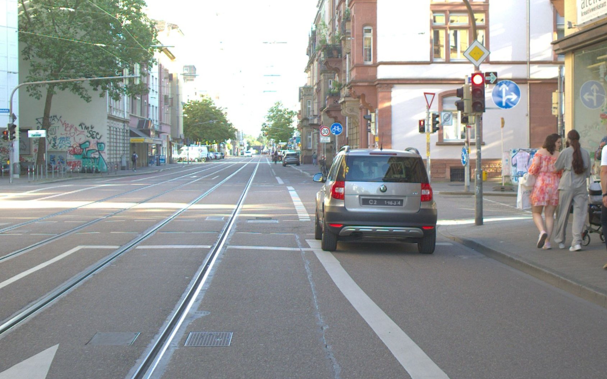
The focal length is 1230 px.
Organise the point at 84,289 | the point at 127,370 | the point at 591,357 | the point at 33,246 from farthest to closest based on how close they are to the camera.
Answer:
1. the point at 33,246
2. the point at 84,289
3. the point at 591,357
4. the point at 127,370

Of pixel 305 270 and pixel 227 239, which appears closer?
pixel 305 270

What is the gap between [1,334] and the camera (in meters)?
9.72

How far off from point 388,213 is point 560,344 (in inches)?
343

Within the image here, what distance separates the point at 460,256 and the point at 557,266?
11.4 ft

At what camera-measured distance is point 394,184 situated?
61.6 ft

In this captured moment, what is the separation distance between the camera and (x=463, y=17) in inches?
2288

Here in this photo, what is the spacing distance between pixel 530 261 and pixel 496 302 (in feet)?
14.5

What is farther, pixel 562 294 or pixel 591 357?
pixel 562 294

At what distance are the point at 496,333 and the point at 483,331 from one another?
0.70 ft

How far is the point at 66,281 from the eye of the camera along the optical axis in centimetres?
1372

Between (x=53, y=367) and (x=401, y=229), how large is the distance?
1092 cm

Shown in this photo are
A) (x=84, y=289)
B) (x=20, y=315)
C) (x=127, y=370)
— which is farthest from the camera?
(x=84, y=289)

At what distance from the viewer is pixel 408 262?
722 inches

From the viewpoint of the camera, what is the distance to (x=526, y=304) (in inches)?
521

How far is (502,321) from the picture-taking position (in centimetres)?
1141

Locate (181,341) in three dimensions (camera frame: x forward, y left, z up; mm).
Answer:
(9528, 942, -1171)

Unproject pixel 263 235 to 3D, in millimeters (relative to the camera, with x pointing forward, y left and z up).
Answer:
(23325, 757, -857)

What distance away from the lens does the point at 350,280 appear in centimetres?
1504

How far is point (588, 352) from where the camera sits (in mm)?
9625

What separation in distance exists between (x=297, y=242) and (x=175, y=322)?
414 inches

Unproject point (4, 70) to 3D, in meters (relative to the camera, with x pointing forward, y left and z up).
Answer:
(76.14, 18.54, 7.34)

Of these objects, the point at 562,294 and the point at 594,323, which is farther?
the point at 562,294
